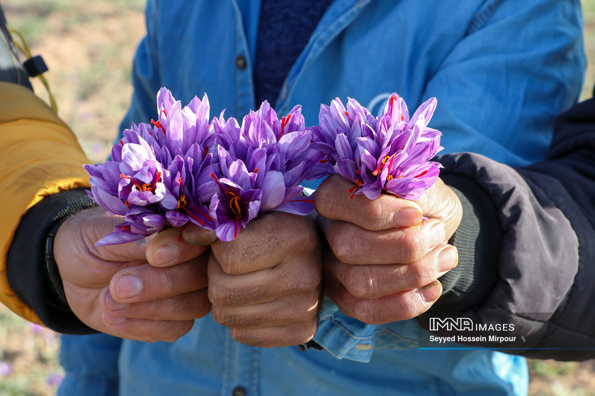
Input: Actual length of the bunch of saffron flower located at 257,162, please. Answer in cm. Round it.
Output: 21 cm
